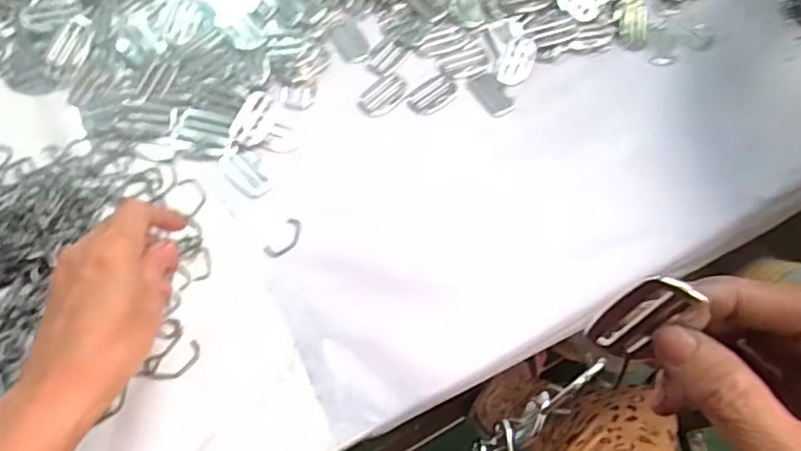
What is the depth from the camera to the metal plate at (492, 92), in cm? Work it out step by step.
Edge pixels: (477, 76), (505, 114)
Actual span across the view ~ 4.0 cm
Apparent span = sqrt((505 - 477)**2 + (114 - 76)**2) = 47 px
Focal length ~ 610 px
Distance = focal length * actual span / apparent span = 610 * 4.0 / 47 = 51.9 cm
